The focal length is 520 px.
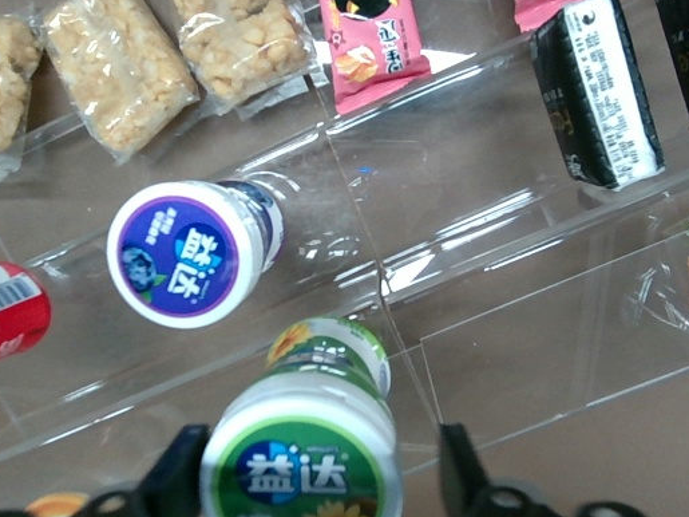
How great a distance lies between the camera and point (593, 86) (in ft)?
0.645

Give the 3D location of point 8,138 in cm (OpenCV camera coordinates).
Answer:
(-20.6, -7.4, 32.1)

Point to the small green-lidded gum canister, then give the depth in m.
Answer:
(305, 473), 0.132 m

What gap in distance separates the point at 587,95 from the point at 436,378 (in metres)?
0.226

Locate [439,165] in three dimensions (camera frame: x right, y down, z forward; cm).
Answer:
(6.4, -6.2, 34.3)

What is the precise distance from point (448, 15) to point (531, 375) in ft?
0.821

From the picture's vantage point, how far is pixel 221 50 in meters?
0.294

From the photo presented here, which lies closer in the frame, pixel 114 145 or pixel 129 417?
pixel 114 145

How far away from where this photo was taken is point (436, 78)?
0.334 metres

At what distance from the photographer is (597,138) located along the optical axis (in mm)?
202

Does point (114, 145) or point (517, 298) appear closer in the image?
point (114, 145)

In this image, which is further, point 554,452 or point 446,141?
point 554,452

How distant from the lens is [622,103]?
196 millimetres

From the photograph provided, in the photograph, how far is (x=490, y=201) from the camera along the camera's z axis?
34.5 cm

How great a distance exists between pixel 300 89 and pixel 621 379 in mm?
301

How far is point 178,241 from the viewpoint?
18.8cm

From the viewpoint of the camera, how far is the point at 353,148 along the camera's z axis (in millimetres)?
345

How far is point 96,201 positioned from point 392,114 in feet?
0.697
